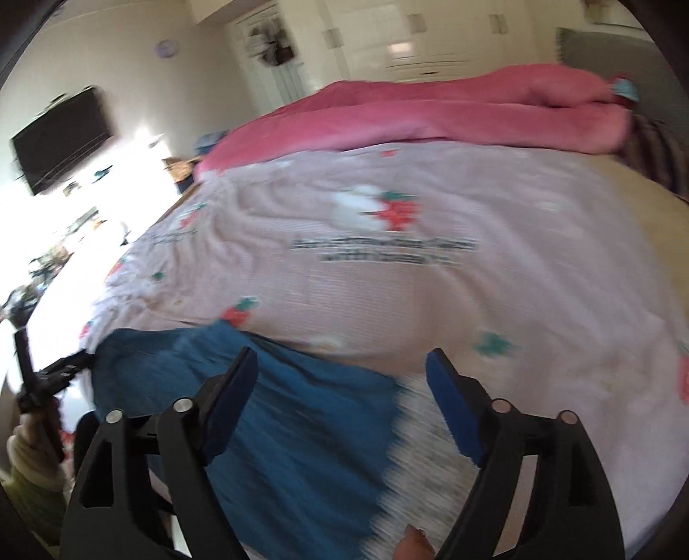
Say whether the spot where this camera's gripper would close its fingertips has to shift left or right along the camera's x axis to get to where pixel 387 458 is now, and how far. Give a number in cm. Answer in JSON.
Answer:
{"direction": "right", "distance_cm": 3.0}

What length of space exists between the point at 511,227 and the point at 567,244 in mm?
82

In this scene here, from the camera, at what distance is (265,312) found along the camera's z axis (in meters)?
0.32

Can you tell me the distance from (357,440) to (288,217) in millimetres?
397

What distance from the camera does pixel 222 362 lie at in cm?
24.9

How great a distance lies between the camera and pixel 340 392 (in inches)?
7.76

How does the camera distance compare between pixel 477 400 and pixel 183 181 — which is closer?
pixel 477 400

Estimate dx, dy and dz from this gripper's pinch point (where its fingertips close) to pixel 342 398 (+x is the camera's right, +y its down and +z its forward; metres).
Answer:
(0.000, 0.053, 0.064)

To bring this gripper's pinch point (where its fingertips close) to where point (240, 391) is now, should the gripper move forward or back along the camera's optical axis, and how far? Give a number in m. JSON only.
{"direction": "back", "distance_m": 0.040}

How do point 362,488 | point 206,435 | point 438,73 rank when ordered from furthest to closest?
point 438,73 > point 362,488 > point 206,435

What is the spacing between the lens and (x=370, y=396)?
0.608 feet

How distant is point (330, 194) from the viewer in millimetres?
477

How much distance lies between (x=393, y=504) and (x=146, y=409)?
0.959ft

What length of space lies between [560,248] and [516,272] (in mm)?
80

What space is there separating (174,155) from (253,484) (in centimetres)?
255.4

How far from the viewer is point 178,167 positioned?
154.6 centimetres

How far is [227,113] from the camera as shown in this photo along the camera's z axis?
92.90 inches

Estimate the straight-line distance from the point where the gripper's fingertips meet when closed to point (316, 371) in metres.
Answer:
0.10

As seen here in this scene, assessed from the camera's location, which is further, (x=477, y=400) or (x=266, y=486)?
(x=266, y=486)

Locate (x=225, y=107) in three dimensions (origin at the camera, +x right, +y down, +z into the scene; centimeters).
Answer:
(-133.1, -200.4, 230.7)

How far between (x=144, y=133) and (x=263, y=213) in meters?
2.07

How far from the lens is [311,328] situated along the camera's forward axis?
0.28m

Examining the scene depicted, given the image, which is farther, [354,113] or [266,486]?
[354,113]

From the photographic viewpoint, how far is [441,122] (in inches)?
20.58

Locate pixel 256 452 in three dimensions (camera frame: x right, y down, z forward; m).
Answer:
(-0.072, 0.142, 0.182)

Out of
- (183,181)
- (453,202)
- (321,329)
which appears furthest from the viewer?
(183,181)

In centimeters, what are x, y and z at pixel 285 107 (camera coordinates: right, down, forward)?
(-28.4, -88.7, 109.2)
